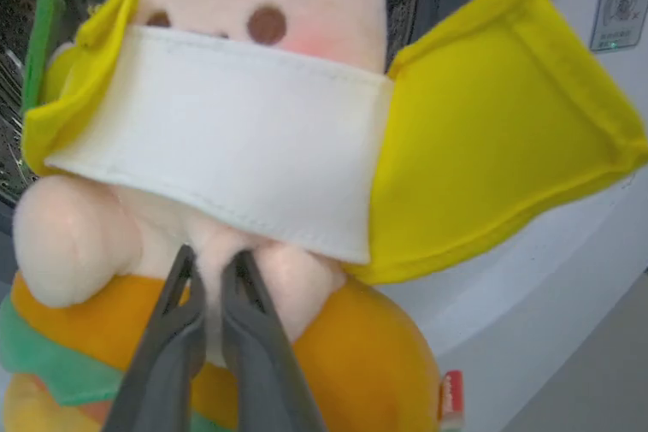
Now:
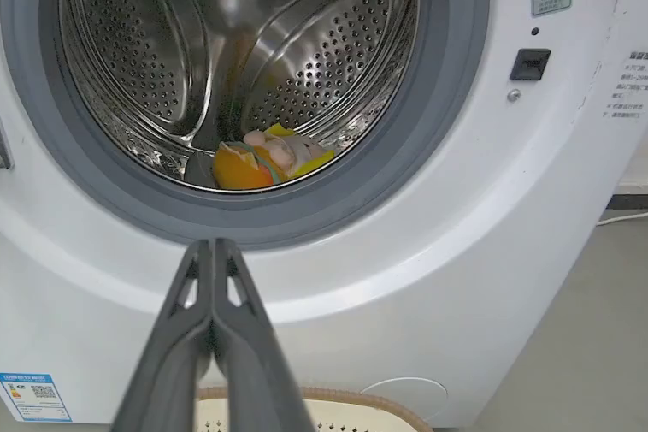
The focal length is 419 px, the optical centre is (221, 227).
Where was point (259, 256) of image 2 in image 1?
hidden
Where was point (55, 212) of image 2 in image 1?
out of view
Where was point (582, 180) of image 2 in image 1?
[602, 275]
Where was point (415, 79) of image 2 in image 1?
hidden
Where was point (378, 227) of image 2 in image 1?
hidden
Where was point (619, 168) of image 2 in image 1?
[645, 262]
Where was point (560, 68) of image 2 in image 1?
hidden
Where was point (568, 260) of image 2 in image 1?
[560, 360]
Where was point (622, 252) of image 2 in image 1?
hidden
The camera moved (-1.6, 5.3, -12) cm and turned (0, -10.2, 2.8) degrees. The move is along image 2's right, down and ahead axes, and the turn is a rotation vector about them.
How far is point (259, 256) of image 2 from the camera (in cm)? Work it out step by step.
Match in image 1: hidden, so can't triangulate
Estimated depth ≈ 40.0 cm
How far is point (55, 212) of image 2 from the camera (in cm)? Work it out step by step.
Match in image 1: out of view, so can't triangulate
Estimated depth ≈ 38.2 cm
